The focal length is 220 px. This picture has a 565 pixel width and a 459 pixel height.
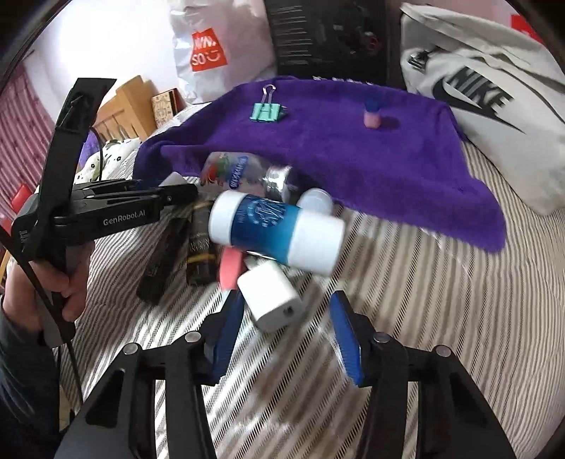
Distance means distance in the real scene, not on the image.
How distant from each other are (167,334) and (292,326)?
8.8 centimetres

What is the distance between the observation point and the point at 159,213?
0.425ft

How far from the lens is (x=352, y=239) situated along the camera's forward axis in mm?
146

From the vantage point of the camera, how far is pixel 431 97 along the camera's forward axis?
0.664ft

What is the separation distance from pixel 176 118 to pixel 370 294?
0.492 metres

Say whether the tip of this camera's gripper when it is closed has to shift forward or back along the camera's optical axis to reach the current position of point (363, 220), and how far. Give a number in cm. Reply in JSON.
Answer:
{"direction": "forward", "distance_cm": 2.4}

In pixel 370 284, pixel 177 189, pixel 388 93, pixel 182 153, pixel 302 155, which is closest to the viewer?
pixel 370 284

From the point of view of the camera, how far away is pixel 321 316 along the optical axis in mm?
121

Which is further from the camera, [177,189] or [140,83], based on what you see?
[140,83]

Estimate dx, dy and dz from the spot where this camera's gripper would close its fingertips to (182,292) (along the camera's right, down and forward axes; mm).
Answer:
(-78, 2, 14)

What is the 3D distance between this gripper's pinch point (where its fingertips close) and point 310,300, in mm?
13

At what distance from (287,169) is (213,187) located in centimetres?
6.1

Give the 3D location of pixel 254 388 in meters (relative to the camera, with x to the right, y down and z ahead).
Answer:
(-0.019, 0.083, 0.101)

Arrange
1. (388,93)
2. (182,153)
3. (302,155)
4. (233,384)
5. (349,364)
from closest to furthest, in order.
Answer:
(349,364)
(233,384)
(302,155)
(182,153)
(388,93)

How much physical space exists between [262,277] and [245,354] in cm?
4.8

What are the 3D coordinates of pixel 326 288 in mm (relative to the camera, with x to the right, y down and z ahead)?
(24, 30, 130)

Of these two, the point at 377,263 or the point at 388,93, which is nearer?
the point at 377,263

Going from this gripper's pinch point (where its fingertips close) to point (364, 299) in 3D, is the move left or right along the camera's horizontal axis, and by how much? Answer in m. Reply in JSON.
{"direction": "right", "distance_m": 0.045}

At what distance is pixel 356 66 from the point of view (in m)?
0.263

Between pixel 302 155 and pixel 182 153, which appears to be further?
pixel 182 153

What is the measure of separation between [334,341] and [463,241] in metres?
0.122

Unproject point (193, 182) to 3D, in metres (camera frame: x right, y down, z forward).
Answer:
(-0.103, -0.063, 0.216)

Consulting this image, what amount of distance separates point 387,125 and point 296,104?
13.6 centimetres

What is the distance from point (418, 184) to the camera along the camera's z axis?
0.117 m

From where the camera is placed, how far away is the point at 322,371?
0.335ft

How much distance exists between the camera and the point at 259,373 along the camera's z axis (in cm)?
10.6

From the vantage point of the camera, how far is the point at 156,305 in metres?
0.138
